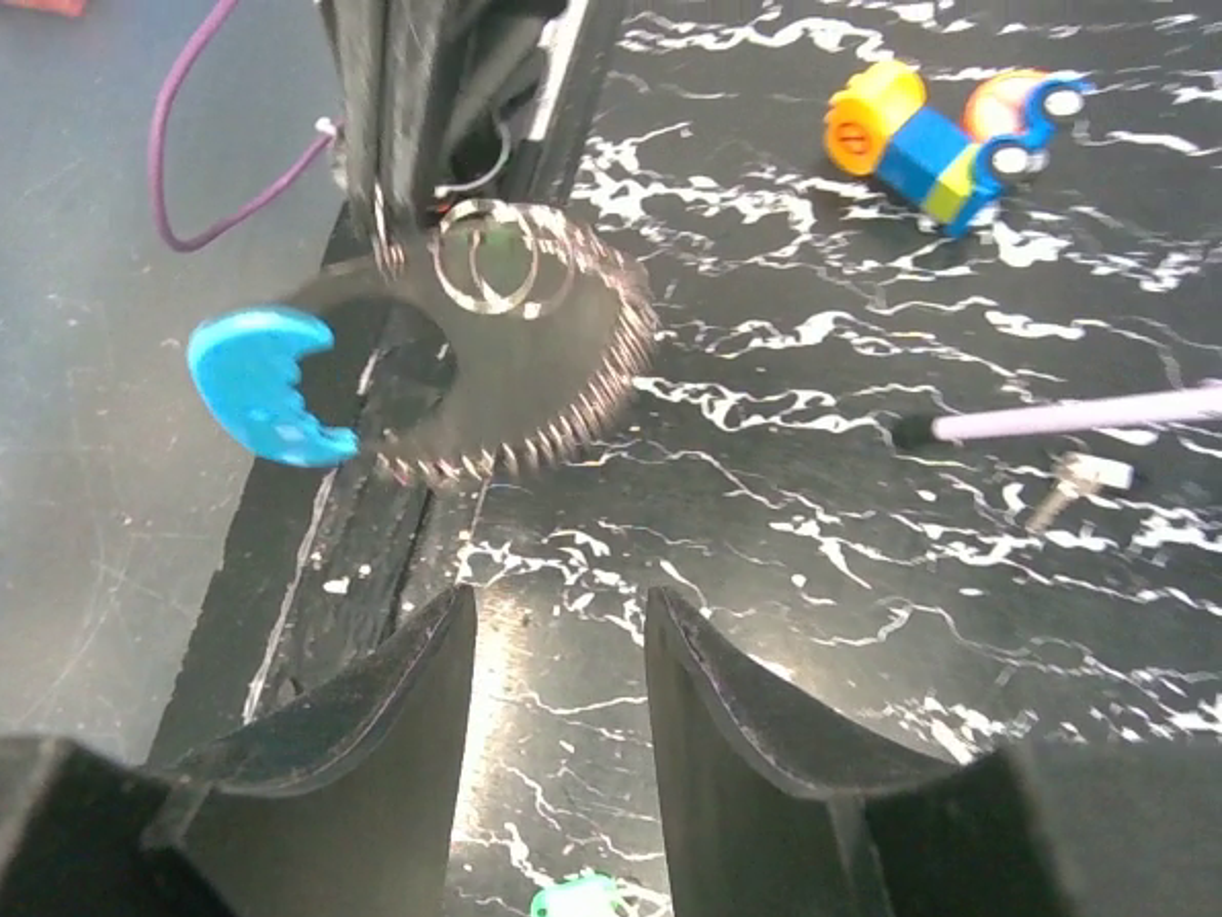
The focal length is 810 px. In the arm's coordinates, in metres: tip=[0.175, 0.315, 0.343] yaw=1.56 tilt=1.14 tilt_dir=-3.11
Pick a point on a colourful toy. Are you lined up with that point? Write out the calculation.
Colourful toy: pixel (882, 128)
Going straight down, the gripper lands at: (622, 686)
Error right in the picture ≈ 0.162 m
Error up in the picture ≈ 0.317 m
Picture right, in the arm's axes = (cos(yaw), sin(yaw)) = (cos(1.56), sin(1.56)) = (0.011, 1.000)
Picture up, in the arm's axes = (-sin(yaw), cos(yaw)) = (-1.000, 0.011)
Move = error right * picture right + error up * picture up = 0.162 * (0.011, 1.000) + 0.317 * (-1.000, 0.011) = (-0.315, 0.165) m
New position = tip + move = (0.175, 0.315) + (-0.315, 0.165) = (-0.140, 0.480) m
Length of the move = sqrt((-0.315)^2 + 0.165^2) = 0.356 m
Lined up (within 0.02 m)? 0.356 >= 0.02, so no
